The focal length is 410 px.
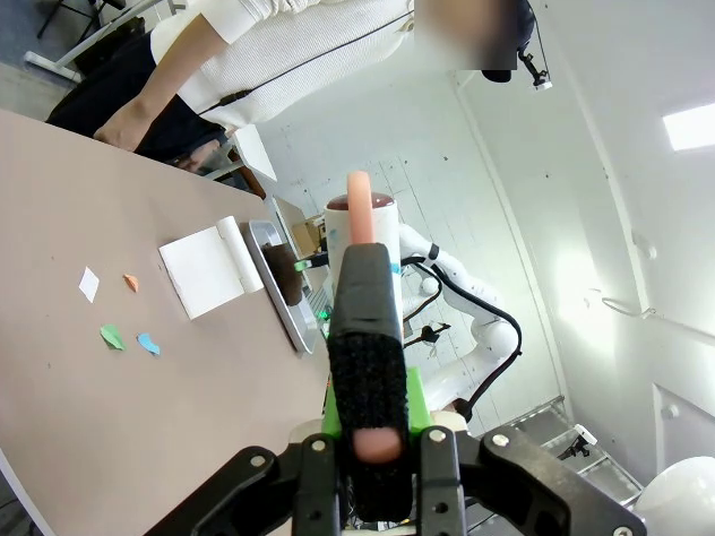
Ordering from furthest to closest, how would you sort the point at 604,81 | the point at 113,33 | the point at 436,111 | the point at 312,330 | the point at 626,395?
1. the point at 436,111
2. the point at 626,395
3. the point at 604,81
4. the point at 113,33
5. the point at 312,330

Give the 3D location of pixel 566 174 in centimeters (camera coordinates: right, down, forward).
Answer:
(152.4, -70.2, 268.6)

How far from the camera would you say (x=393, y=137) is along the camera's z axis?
12.874 ft

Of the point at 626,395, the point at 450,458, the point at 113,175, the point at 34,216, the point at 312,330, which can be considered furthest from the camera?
the point at 626,395

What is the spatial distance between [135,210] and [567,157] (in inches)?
112.57

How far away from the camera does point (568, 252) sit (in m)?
3.083

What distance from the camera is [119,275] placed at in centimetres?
37.2

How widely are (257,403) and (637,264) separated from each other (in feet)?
8.322

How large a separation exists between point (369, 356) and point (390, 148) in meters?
4.038

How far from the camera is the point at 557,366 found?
4022mm

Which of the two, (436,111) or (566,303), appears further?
(436,111)

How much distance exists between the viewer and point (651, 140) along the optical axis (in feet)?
5.597

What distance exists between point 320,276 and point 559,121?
6.497 feet

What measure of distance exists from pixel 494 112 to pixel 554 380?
2913mm

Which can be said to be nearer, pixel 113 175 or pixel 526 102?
pixel 113 175

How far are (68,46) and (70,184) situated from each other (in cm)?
197.5

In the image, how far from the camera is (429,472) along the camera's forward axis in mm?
84

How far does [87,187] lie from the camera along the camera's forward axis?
0.364 metres

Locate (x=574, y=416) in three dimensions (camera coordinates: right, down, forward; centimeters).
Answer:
(244.9, 165.5, 395.3)

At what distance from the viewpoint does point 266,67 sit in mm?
690

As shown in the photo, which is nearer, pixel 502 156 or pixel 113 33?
pixel 113 33

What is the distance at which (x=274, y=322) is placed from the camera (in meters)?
0.879

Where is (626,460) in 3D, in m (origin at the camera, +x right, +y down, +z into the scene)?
(2.505, 1.763, 2.921)
